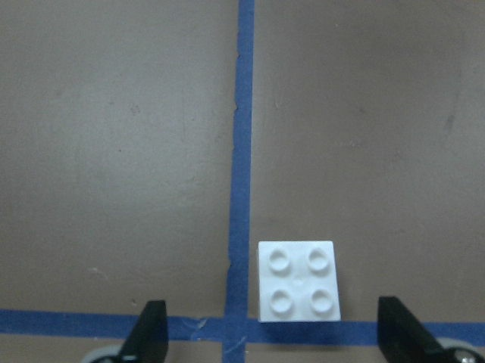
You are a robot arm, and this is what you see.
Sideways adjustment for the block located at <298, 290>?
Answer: 0.01 meters right
